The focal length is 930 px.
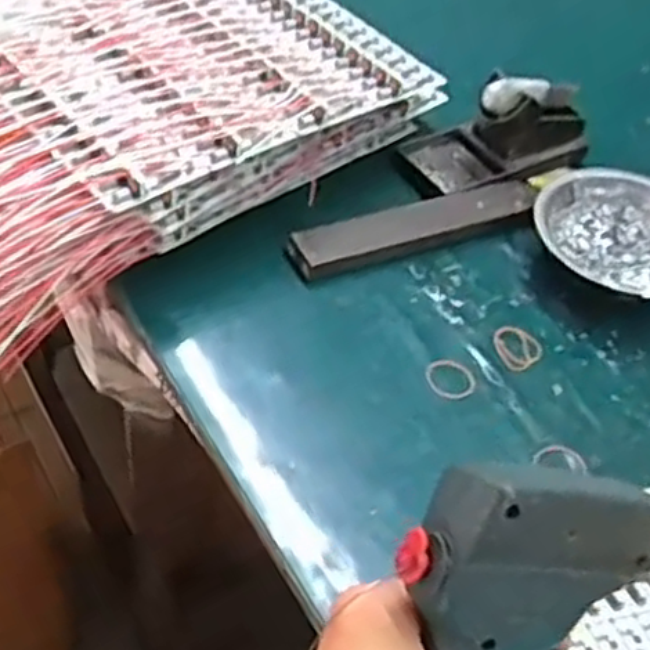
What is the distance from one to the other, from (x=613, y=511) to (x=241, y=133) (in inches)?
15.81

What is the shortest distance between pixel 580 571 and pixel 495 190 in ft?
1.57

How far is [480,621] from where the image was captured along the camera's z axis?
11.27 inches

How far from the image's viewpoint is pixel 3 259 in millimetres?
579

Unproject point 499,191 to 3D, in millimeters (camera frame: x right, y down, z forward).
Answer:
(130, -97, 740)

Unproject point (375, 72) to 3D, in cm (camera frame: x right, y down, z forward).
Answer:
(3.4, -18.0, 71.4)

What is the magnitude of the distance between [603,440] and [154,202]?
0.32m

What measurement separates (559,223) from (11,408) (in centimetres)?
54.9

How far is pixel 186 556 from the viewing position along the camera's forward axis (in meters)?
0.96

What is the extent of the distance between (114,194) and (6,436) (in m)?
0.46

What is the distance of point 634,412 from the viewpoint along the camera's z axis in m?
0.62

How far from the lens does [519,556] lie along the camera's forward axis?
28.5 centimetres

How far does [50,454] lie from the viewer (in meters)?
0.93

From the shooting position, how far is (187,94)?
0.64 meters

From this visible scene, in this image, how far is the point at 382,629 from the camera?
0.945 ft

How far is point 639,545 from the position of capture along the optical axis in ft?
1.02

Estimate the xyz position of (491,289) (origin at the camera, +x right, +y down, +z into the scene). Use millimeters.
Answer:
(117, -22, 689)

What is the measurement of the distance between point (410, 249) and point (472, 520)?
438 millimetres
